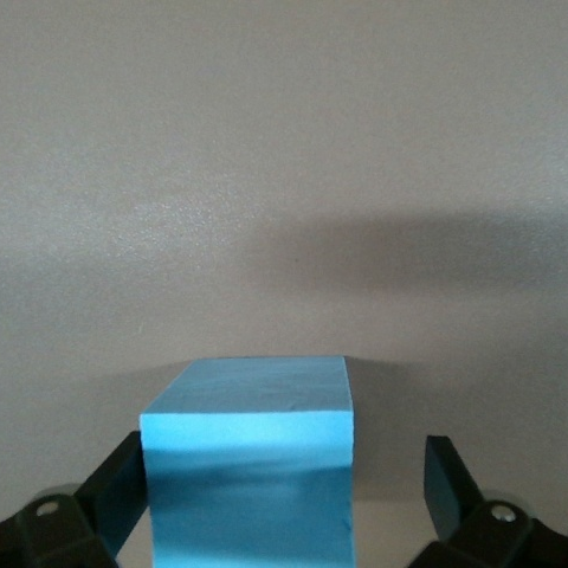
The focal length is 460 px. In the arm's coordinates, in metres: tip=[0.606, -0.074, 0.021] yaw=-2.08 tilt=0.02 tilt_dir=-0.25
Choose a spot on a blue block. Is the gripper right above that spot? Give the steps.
Blue block: pixel (249, 437)
Going straight down, the gripper lands at: (290, 462)
Offset right in the image ≈ -0.007 m
Offset up in the image ≈ 0.026 m
Image right, in the arm's axes = (cos(yaw), sin(yaw)) = (cos(-2.08), sin(-2.08)) = (-0.487, -0.873)
Image up, in the arm's axes = (-sin(yaw), cos(yaw)) = (0.873, -0.487)
Move = offset right × image right + offset up × image up = -0.007 × (-0.487, -0.873) + 0.026 × (0.873, -0.487) = (0.026, -0.007) m
Goal = tip + move = (0.606, -0.074) + (0.026, -0.007) = (0.632, -0.081) m
Distance to move = √(0.026² + (-0.007)²) = 0.027 m
Lined up (within 0.02 m)? 0.027 ≥ 0.02, so no
